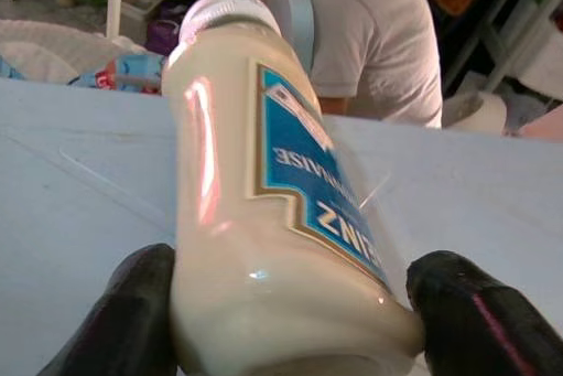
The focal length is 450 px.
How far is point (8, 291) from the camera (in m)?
0.102
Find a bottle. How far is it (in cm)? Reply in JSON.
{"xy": [291, 326], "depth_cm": 7.2}
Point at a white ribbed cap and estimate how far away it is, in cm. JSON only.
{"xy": [223, 3], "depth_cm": 14.4}
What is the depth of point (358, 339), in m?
0.077
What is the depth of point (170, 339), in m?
0.079
